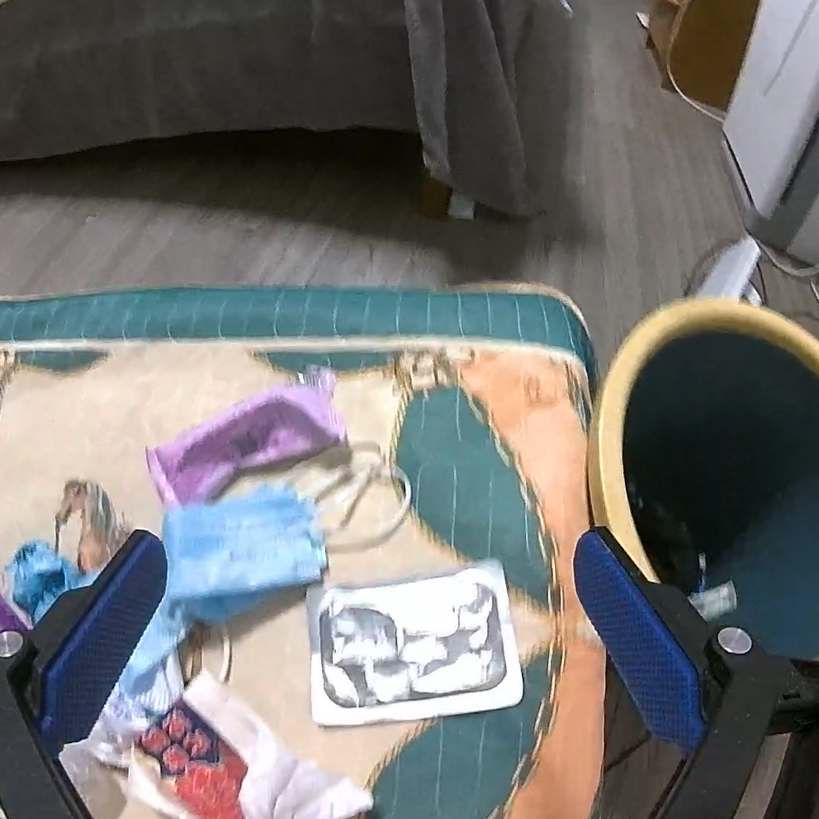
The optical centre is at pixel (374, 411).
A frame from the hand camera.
Q: I need the 3D location of the silver blister pack in the camera's coordinate frame (x right, y down, z forward). What is it in metres?
A: 0.020, 0.113, 0.213
Q: What is the 3D position of the purple packet relative to the camera, given as x, y, z in metres with axes x right, y down, z forward?
A: -0.067, 0.022, 0.270
